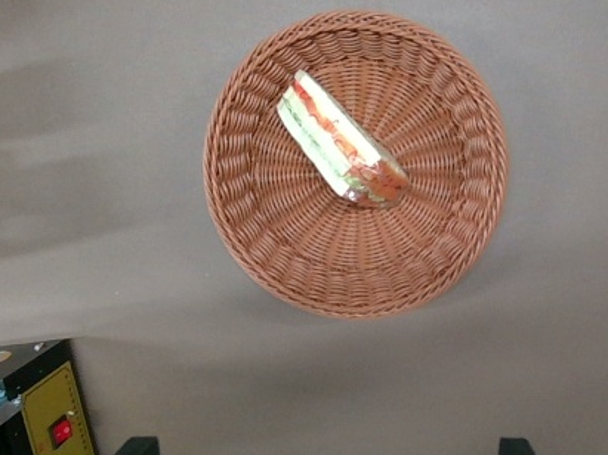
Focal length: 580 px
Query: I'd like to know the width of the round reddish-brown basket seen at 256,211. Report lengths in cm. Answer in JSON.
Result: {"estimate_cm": 29.1}
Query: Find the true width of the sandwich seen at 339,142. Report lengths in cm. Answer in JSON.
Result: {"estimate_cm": 5.5}
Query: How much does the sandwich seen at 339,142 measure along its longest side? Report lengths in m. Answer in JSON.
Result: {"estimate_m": 0.149}
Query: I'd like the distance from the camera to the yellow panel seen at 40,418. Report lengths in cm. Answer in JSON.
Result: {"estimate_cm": 57.5}
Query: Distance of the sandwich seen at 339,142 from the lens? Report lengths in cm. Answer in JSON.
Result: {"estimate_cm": 54.2}
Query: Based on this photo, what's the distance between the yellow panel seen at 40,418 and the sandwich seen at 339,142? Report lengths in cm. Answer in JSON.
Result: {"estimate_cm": 40.9}
